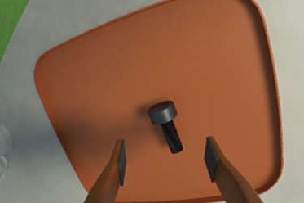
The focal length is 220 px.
Does the TCP fall short of the bolt after 8 cm along its heading? (Y/N)
N
